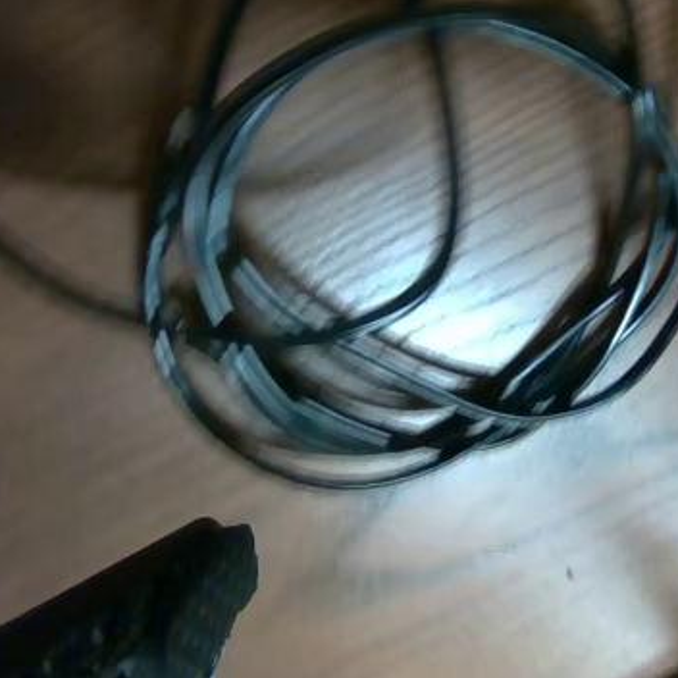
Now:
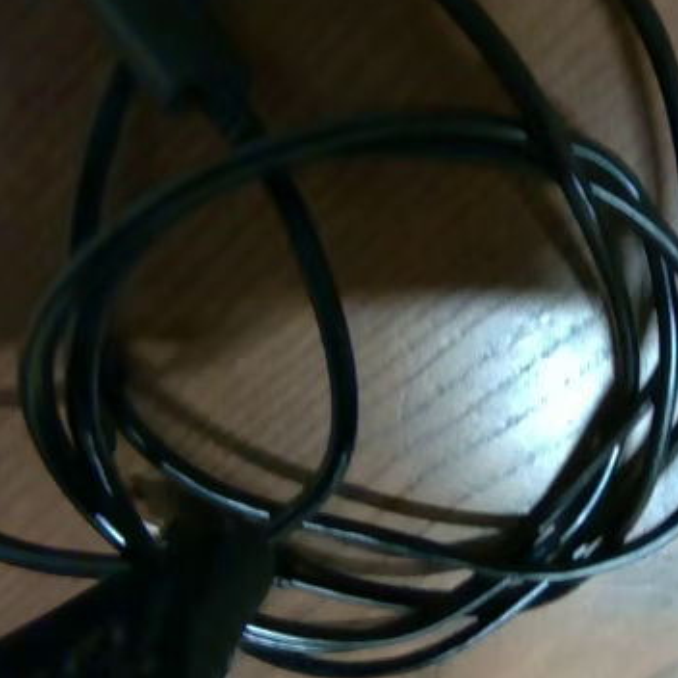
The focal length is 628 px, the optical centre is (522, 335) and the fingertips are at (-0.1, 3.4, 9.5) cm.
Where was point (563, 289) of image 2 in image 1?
[577, 191]
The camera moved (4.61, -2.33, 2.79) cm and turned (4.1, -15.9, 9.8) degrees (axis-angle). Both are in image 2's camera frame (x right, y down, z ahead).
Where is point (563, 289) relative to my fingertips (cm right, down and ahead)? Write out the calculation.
Match in image 1: (577, 191)
Lens distortion: small
Corrected for the turn = (577, 191) rotated by (-4.1, 15.9, -9.8) degrees = (735, 208)
Disparity in x = 735 - 563 = 172 px
Pixels from centre = 735 - 522 = 213 px
Depth = (focal length * move right - pixels from centre * move ahead) / disparity = (628 * 4.61 - 213 * 2.79) / 172 = (2895.08 - 594.27) / 172 = 2300.81 / 172 = 13.4 cm
Right of the camera = (x - centre x) * depth / focal length = (563 - 522) * 13.4 / 628 = 0.9 cm
Down from the camera = (y - centre y) * depth / focal length = (289 - 335) * 13.4 / 628 = -1.0 cm
Offset = (right, down, depth) - fingertips = (0.9, -1.0, 13.4) - (-0.1, 3.4, 9.5) = (1.0, -4.4, 3.9) cm
Would the fingertips close on that exact spot? no
